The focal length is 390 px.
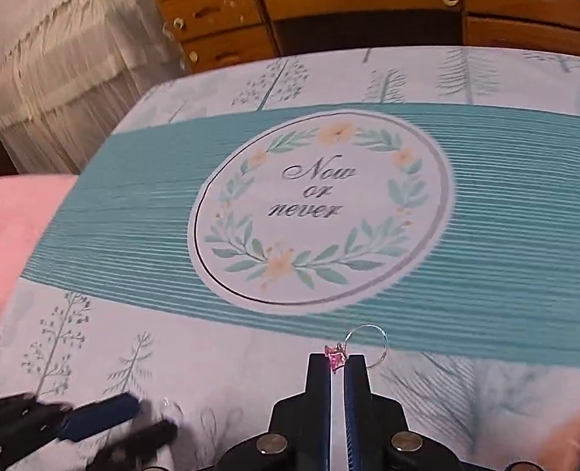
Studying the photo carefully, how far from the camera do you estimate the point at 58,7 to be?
1.052m

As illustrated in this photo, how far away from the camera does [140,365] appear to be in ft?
0.739

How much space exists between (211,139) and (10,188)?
892mm

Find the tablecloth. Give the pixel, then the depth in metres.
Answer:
(505, 221), 0.209 metres

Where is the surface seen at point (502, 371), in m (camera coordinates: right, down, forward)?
(0.102, 0.065, 0.157)

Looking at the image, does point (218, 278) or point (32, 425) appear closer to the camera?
point (32, 425)

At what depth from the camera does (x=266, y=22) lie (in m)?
0.923

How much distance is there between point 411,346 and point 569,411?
9.0 cm

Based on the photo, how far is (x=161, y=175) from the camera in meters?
0.356

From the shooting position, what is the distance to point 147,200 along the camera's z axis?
337 mm

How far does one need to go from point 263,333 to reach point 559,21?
0.889 m

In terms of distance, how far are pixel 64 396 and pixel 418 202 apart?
286mm

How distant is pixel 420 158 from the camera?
264 mm

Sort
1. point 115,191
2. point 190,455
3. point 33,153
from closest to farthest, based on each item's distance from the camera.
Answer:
point 190,455
point 115,191
point 33,153

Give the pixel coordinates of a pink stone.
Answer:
[335, 358]

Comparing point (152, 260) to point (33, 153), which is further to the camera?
point (33, 153)

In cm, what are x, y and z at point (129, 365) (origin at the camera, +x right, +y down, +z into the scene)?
(-10.9, 8.3, 22.8)

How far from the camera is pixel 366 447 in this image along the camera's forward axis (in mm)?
74

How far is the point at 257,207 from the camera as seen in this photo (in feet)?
0.924
